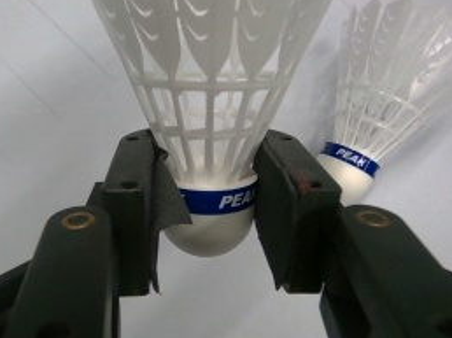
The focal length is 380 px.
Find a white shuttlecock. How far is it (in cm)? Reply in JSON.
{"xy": [416, 56], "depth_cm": 14.2}
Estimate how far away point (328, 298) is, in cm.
8.2
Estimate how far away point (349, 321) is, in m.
0.074
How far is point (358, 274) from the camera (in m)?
0.067
